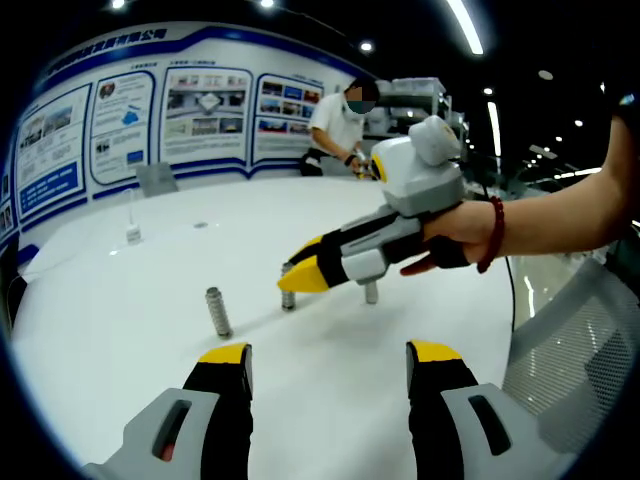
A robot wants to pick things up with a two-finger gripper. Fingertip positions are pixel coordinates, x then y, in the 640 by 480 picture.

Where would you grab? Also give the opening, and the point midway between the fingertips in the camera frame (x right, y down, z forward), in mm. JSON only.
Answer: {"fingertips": [[201, 321], [237, 312]], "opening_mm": 37, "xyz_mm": [-99, 67, 172]}

